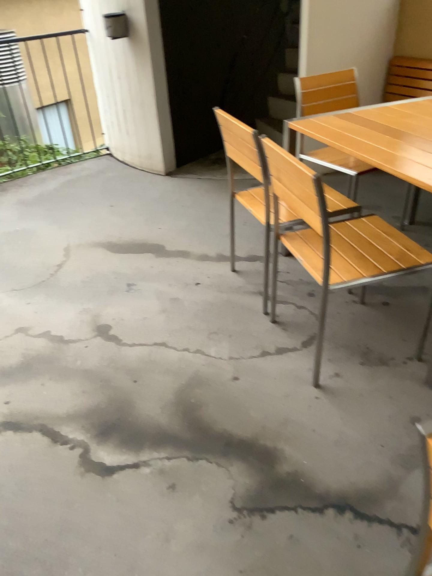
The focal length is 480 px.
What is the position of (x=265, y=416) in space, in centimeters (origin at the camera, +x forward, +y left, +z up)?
(173, -18, -49)

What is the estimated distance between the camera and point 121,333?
2.17 metres

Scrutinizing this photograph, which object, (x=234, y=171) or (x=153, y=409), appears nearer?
(x=153, y=409)

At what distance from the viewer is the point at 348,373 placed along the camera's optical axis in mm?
1885

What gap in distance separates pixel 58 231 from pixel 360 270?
2.12m

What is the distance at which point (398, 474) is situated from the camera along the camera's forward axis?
4.89 ft

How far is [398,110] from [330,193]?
831mm

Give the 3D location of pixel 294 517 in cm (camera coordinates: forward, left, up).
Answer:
(140, -23, -69)

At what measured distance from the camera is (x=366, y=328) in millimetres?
2104

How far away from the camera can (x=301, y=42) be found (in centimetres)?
318

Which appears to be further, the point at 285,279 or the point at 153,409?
the point at 285,279

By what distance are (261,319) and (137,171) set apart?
91.5 inches

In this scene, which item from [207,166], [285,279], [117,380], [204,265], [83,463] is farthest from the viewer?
[207,166]

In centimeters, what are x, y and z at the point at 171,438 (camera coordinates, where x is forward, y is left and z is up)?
(166, 15, -55)

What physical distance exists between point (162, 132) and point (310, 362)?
2454mm

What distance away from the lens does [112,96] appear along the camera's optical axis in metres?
4.13

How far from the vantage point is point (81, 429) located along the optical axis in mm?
1708

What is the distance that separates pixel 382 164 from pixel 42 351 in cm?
160

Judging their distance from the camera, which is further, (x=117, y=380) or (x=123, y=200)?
(x=123, y=200)

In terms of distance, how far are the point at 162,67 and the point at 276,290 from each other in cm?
217

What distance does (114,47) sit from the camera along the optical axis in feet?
12.4

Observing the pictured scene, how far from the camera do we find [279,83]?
176 inches

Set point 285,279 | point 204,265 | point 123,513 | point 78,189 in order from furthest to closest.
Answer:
point 78,189
point 204,265
point 285,279
point 123,513
